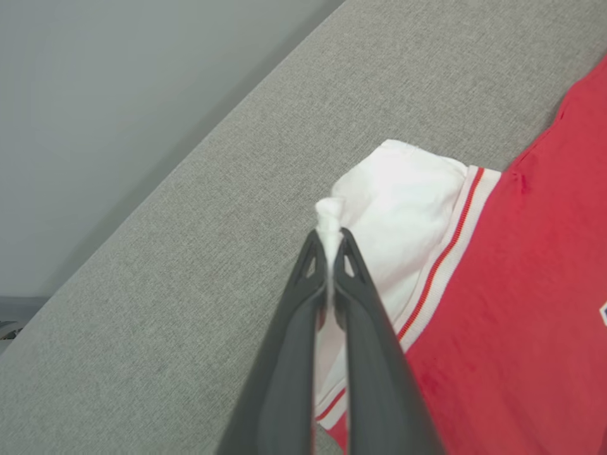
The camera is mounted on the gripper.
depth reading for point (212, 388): 187 mm
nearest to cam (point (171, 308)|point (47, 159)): point (171, 308)
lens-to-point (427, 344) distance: 164 mm
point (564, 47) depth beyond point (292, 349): 127 mm
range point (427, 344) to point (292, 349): 125 mm
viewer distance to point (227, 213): 220 mm
